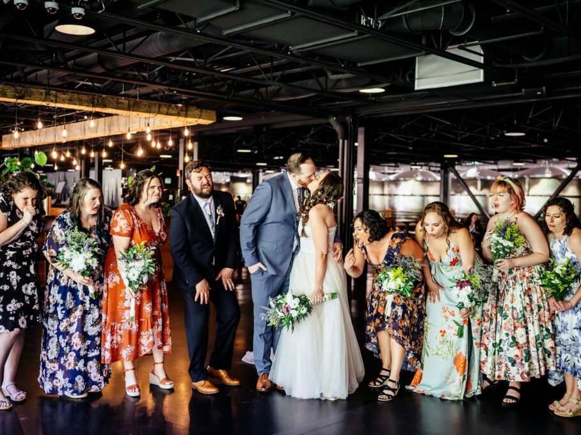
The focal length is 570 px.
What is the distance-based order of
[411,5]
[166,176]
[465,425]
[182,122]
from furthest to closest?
[166,176] → [182,122] → [411,5] → [465,425]

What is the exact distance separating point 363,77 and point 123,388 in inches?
242

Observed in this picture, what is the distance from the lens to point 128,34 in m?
7.73

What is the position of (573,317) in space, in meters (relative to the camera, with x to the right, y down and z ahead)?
(1.97, 0.70, 3.90)

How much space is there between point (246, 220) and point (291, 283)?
584mm

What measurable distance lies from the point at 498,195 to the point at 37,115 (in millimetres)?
15218

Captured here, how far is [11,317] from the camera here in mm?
3763

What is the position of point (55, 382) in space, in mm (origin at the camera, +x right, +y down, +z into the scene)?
(-1607, 1133, 3899)

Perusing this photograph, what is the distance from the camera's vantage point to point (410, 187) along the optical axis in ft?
117

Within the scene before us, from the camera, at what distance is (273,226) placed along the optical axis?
4242mm

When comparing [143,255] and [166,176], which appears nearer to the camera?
[143,255]

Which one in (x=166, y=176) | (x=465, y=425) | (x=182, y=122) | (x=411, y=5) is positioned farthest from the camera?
(x=166, y=176)

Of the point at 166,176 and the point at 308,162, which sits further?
the point at 166,176

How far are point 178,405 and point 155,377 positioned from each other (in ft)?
1.59

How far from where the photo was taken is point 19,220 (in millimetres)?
3815

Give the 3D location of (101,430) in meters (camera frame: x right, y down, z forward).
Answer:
(-1.16, 1.31, 3.49)

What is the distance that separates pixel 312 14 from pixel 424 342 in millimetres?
3010

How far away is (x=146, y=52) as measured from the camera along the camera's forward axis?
24.5 feet

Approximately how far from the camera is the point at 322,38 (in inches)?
237

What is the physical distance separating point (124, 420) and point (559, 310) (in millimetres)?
3011

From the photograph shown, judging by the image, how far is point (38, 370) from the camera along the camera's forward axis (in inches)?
187

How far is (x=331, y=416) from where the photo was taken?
378 centimetres

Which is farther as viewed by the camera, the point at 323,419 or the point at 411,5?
the point at 411,5
